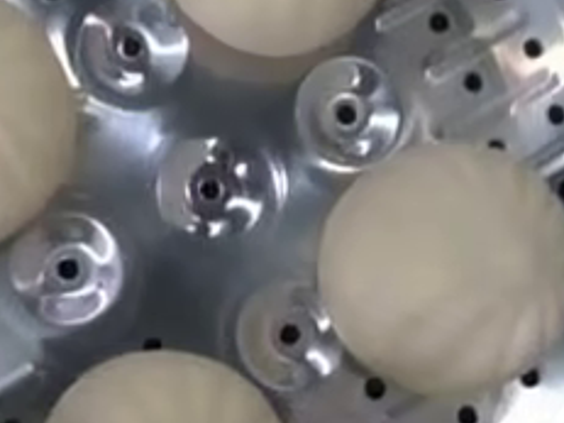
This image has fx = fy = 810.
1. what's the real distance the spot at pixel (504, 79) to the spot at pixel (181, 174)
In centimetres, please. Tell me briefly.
11.1 centimetres or so.
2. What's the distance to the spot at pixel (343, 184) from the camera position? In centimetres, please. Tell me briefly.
The camera is 26.3 centimetres from the spot at pixel (343, 184).
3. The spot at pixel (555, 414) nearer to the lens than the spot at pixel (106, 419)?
no
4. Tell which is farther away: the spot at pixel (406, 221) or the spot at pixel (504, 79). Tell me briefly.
The spot at pixel (504, 79) is deeper.
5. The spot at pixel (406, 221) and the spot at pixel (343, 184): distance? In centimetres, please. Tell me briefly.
It comes to 4.0 centimetres.
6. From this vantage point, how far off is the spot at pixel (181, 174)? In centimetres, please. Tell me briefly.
The camera is 25.4 centimetres from the spot at pixel (181, 174).
